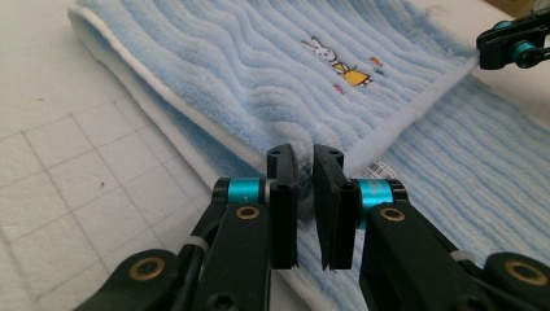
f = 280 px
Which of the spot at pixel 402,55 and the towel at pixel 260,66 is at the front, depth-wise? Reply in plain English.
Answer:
Should be the towel at pixel 260,66.
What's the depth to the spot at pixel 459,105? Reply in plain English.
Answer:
234 millimetres, roughly.
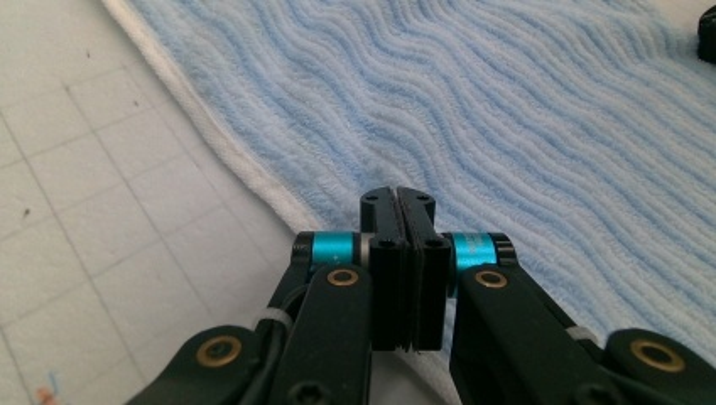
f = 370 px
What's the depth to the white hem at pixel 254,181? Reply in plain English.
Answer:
119 millimetres, roughly.
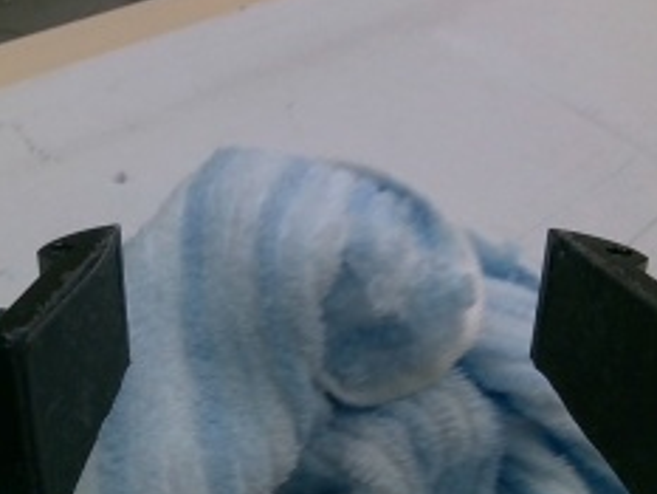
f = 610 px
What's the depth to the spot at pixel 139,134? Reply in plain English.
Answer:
257 millimetres, roughly.
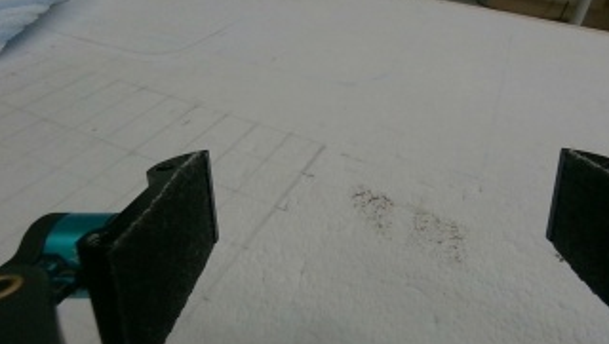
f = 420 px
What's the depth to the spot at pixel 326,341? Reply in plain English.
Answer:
128 millimetres, roughly.
